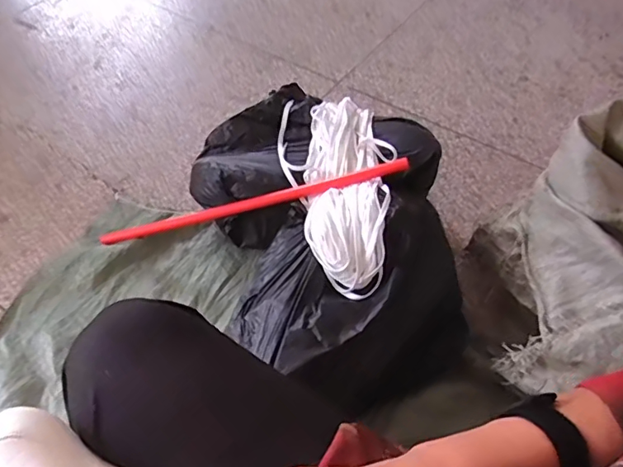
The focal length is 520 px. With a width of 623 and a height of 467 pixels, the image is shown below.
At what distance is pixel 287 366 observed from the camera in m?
0.69

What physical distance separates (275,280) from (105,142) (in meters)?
0.67

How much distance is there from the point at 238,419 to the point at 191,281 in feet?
1.97

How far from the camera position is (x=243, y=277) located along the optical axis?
1007 millimetres

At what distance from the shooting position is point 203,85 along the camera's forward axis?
1395 mm

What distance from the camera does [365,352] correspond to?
2.658ft

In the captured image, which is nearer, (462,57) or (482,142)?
(482,142)

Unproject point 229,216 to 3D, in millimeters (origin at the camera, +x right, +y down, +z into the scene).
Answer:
(-153, -32, 971)

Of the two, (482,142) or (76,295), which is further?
(482,142)

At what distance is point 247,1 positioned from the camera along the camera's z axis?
65.95 inches

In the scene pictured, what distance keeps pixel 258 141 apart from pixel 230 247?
0.739ft

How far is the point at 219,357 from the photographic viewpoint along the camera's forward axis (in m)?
0.44

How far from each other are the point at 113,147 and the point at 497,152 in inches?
36.83

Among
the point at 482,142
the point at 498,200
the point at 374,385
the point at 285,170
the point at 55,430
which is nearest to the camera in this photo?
the point at 55,430

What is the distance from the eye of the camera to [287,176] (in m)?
0.95

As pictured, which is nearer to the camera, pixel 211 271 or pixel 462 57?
pixel 211 271

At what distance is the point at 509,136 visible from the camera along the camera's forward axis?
4.445 ft

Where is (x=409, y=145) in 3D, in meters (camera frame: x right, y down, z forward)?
(0.189, -0.169, 0.991)

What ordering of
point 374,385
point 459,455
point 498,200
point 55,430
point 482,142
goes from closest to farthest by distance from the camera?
point 459,455, point 55,430, point 374,385, point 498,200, point 482,142

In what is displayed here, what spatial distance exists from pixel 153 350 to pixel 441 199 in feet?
2.88

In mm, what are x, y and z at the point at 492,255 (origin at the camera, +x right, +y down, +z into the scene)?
(336, 41, 959)

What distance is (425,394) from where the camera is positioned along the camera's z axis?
84.1cm

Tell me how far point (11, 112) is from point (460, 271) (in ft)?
3.69
